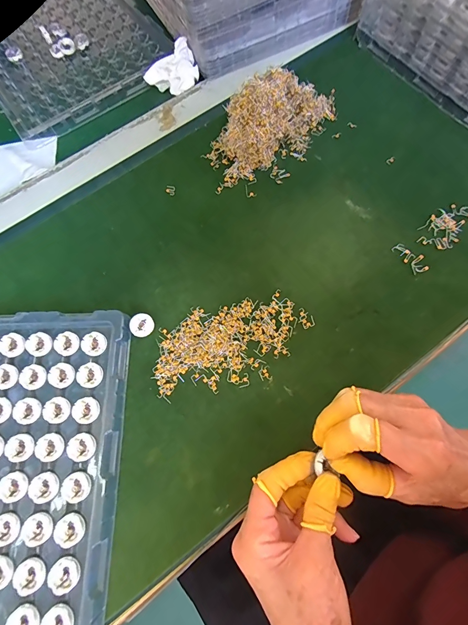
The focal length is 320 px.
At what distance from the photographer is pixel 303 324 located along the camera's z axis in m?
0.320

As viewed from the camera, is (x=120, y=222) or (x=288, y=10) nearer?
(x=120, y=222)

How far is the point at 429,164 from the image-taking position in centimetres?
37.2

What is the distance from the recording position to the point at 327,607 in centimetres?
18.7

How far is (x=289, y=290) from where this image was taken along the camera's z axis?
0.331m

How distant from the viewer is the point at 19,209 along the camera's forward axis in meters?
0.383

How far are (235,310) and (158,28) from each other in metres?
0.465

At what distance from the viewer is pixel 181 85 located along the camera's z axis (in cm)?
42.6

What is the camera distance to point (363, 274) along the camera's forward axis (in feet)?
1.093

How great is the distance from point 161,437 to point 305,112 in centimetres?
40.3

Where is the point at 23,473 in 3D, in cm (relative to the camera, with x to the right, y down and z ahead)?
(-18.6, 14.2, 28.3)

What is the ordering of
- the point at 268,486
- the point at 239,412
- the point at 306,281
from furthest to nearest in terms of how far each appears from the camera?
1. the point at 306,281
2. the point at 239,412
3. the point at 268,486

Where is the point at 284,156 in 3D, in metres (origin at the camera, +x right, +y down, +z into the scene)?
(0.061, -0.190, 0.385)

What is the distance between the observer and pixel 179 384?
308mm

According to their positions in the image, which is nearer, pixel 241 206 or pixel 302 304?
pixel 302 304

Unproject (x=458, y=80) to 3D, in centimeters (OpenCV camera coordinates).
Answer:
(26.0, -26.8, 36.6)

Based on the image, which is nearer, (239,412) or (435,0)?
(239,412)

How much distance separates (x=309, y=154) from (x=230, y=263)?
0.569 feet

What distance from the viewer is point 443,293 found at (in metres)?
0.323

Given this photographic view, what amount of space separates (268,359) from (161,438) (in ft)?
0.406

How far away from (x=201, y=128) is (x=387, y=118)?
0.233m

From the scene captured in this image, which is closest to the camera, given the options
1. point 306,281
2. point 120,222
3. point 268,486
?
point 268,486
